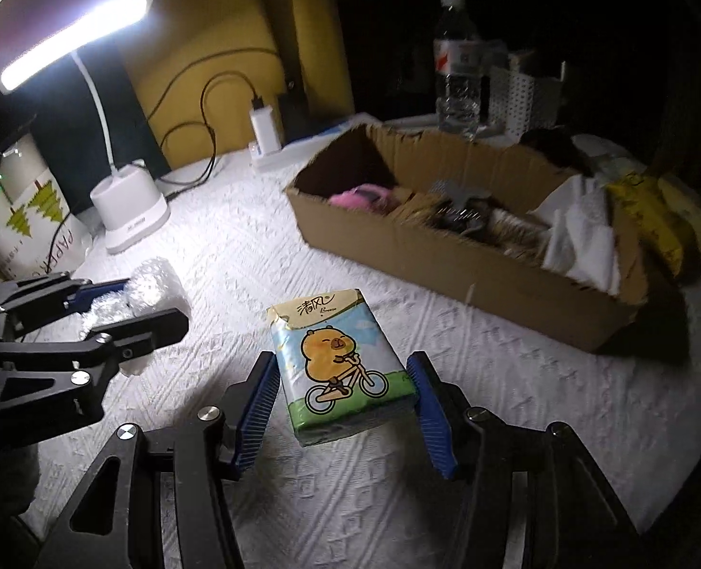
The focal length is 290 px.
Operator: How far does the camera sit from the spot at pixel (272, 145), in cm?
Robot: 33.6 cm
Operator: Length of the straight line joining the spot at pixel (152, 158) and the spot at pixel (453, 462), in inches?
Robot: 20.1 in
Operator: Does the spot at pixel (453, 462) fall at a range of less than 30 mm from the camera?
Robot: nope
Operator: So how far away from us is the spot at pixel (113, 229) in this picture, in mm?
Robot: 302 mm
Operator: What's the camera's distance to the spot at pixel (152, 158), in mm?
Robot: 357 mm
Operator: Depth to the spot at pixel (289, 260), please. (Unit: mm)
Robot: 248 mm
